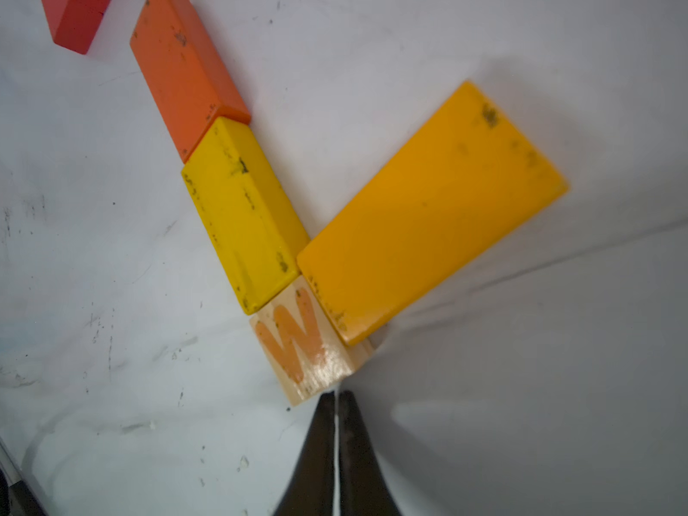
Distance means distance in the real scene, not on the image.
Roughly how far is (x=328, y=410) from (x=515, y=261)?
6.4 cm

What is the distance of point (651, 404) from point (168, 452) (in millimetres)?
199

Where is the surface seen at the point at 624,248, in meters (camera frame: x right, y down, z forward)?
(0.058, -0.002, 0.062)

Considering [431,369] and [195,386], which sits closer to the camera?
[431,369]

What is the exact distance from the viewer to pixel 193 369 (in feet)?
0.455

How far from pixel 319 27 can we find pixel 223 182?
0.179 ft

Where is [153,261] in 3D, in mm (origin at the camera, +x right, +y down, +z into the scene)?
(-98, 1, 145)

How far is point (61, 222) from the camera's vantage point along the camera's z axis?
0.646 ft

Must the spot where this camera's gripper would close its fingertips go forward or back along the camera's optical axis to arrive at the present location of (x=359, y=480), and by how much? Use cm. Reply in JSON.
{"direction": "back", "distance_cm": 3.3}

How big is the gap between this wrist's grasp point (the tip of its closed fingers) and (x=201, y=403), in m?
0.080

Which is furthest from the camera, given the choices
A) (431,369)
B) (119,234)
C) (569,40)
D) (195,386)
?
(119,234)

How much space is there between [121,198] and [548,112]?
191 millimetres

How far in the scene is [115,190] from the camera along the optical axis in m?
0.156

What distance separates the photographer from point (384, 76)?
80 mm

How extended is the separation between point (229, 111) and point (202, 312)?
82 mm

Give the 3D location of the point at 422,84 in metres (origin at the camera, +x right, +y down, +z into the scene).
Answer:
(0.021, -0.043, 0.075)

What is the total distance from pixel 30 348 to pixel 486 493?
0.371 metres

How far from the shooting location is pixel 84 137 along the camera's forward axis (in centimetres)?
16.9

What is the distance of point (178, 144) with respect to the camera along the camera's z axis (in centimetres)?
10.4

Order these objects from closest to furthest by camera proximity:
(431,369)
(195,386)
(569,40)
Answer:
(569,40) → (431,369) → (195,386)

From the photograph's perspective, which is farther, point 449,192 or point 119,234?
point 119,234

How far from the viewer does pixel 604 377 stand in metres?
0.067

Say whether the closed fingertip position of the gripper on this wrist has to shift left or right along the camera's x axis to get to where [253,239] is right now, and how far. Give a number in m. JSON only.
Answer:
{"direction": "left", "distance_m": 0.026}

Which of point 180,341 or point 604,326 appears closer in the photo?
point 604,326

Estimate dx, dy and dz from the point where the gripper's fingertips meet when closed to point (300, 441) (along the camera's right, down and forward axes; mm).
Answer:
(-14, 18, 14)

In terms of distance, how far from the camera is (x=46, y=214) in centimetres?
21.0

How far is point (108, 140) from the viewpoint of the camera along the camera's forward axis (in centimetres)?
15.5
